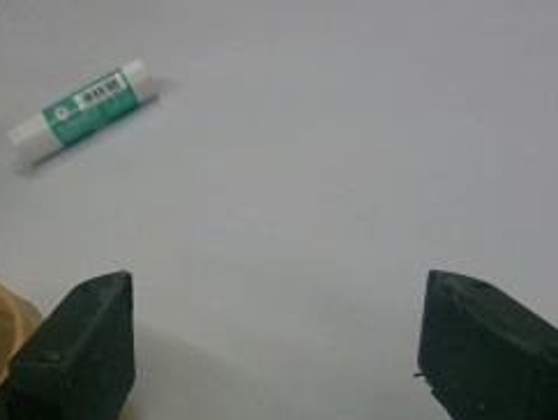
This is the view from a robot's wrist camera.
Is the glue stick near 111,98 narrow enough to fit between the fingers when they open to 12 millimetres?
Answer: no
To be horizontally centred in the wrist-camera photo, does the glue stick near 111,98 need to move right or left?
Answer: right
